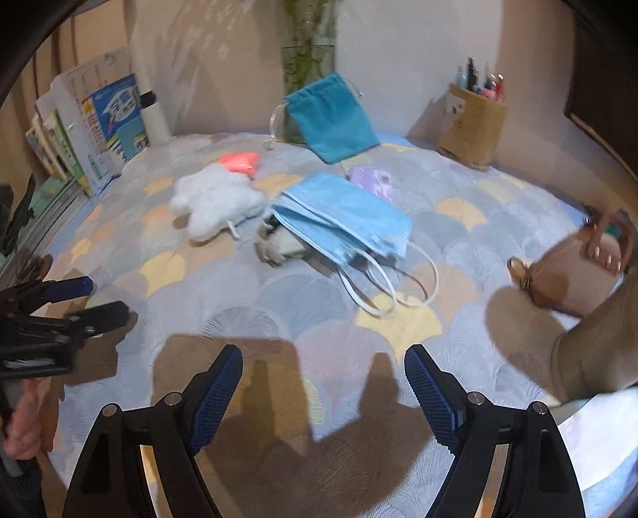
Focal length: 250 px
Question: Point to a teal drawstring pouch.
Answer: (331, 116)

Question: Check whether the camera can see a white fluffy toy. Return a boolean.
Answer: True

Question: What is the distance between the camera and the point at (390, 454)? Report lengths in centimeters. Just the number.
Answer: 10.1

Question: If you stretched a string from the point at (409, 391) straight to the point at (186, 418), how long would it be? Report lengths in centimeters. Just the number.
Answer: 11.2

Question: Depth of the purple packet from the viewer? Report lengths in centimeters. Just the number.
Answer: 20.7

